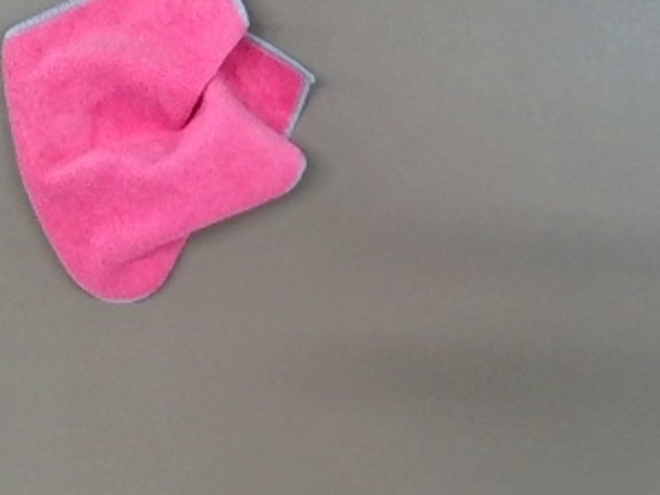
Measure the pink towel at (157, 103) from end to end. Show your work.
Actual size ≈ 17.2 cm
Endpoints: (32, 198), (249, 35)
Size in pixels = √((249 - 32)² + (198 - 35)²) = 271 px
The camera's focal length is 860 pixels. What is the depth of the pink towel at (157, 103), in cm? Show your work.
Depth = focal length · actual size / size in pixels = 860 · 17.2 / 271 = 54.6 cm
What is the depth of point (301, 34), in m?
0.543
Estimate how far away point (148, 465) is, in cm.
59.9
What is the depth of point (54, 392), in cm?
58.5
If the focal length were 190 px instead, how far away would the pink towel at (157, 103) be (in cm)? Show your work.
Depth = focal length · actual size / size in pixels = 190 · 17.2 / 271 = 12.1 cm
